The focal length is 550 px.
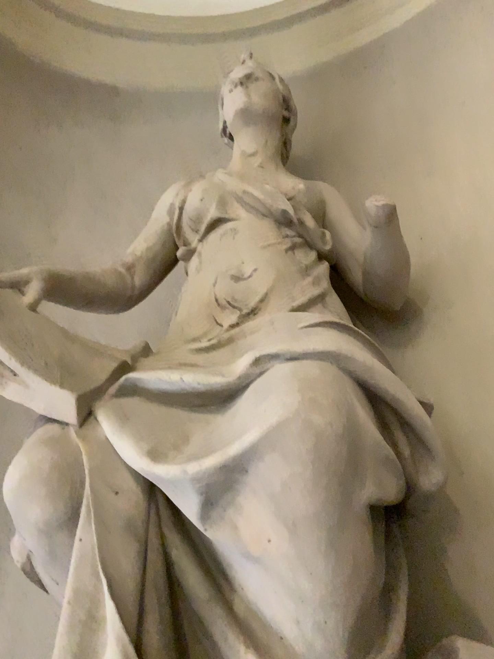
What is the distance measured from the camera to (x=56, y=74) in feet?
11.1

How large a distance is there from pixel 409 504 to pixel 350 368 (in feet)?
2.22

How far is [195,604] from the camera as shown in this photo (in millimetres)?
1164

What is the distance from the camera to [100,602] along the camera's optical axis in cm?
112

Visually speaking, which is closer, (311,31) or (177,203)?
(177,203)

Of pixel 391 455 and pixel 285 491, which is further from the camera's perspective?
pixel 391 455

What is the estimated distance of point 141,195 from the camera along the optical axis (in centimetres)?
316

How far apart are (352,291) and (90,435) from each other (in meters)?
1.43

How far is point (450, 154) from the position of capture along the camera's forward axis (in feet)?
8.49

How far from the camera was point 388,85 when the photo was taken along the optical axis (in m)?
3.01

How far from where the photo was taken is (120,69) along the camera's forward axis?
354cm

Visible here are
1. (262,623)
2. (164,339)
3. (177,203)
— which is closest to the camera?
(262,623)

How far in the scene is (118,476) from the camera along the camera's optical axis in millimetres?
1232

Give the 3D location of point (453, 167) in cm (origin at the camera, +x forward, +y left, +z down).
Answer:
(256, -95, -74)

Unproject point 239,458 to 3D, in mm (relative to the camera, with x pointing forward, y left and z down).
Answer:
(1043, 17, 247)

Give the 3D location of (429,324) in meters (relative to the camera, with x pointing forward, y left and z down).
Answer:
(2.34, -0.77, -0.01)

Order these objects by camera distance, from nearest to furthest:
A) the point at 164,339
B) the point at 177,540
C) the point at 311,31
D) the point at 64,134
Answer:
the point at 177,540, the point at 164,339, the point at 64,134, the point at 311,31

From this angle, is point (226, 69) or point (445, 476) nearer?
point (445, 476)

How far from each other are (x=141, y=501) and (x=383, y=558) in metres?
0.60

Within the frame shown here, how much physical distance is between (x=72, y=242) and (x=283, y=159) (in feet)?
4.08

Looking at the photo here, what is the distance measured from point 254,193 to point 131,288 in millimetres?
620

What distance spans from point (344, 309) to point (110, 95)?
2134 mm

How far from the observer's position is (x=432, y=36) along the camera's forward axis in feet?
9.63
